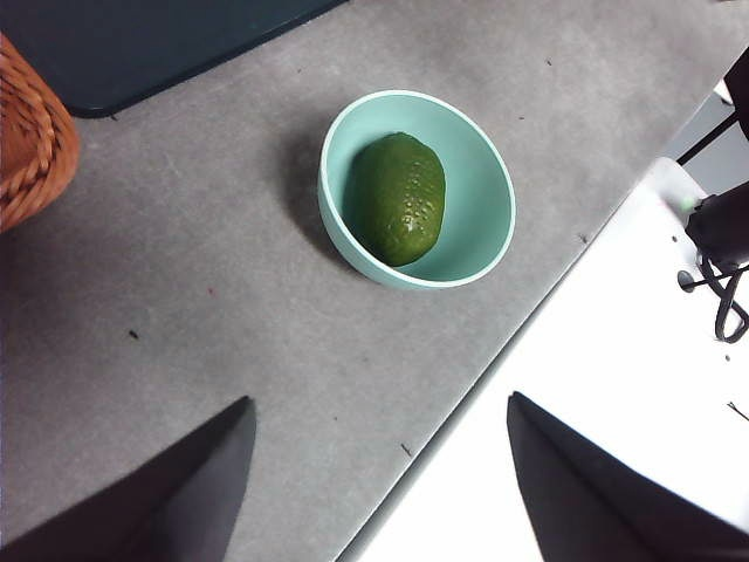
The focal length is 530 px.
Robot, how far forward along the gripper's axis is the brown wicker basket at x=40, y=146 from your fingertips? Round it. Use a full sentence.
Counting only the direction the gripper points, the brown wicker basket at x=40, y=146 is ahead of the jaw tips by 12 cm.
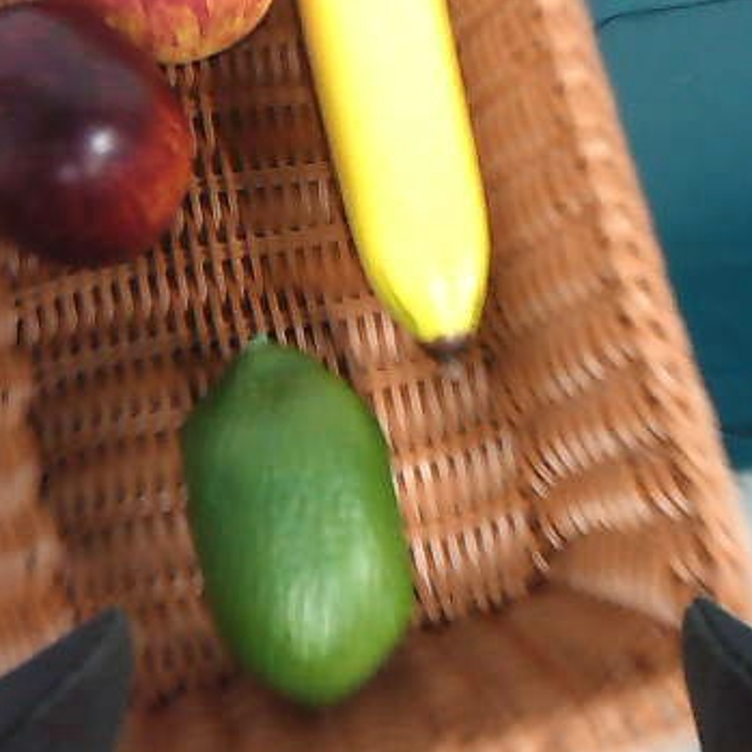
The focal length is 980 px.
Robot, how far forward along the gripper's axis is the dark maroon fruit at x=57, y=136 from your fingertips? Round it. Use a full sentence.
Counting only the direction the gripper points, the dark maroon fruit at x=57, y=136 is ahead of the jaw tips by 12 cm.
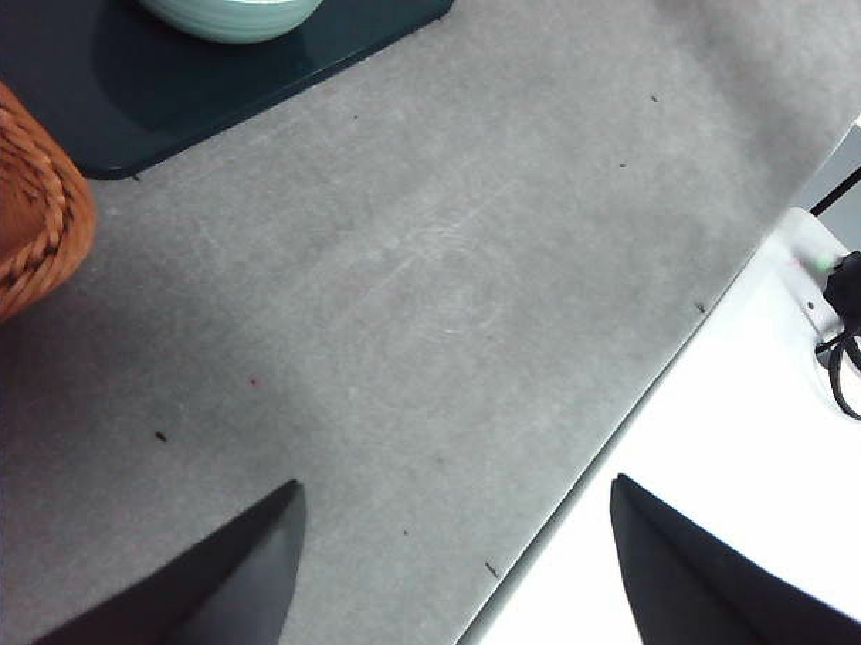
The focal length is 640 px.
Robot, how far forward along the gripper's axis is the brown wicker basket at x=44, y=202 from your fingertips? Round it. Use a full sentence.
Counting only the direction the gripper points, the brown wicker basket at x=44, y=202 is ahead of the jaw tips by 12 cm.
